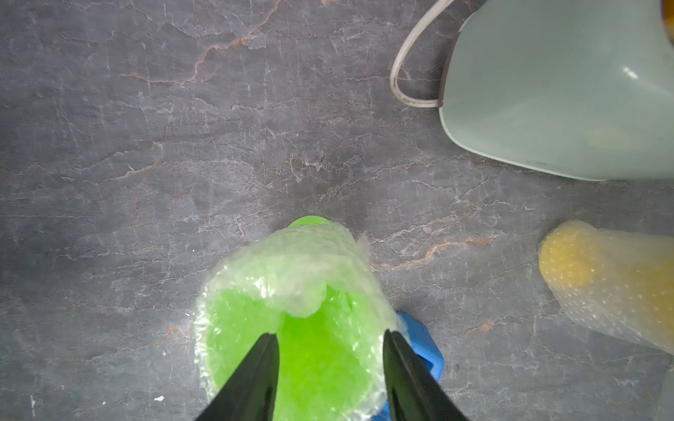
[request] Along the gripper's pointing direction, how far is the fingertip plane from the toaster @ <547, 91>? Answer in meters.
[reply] 0.109
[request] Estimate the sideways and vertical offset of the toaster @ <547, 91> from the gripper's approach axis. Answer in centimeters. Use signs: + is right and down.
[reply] (14.1, -8.4)
